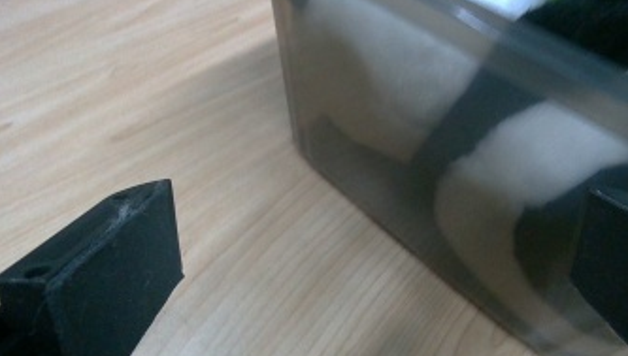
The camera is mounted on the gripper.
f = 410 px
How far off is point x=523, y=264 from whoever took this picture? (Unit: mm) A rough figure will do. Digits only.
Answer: 146
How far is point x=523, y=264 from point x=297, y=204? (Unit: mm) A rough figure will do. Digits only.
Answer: 115
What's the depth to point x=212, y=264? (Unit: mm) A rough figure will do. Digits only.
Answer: 196
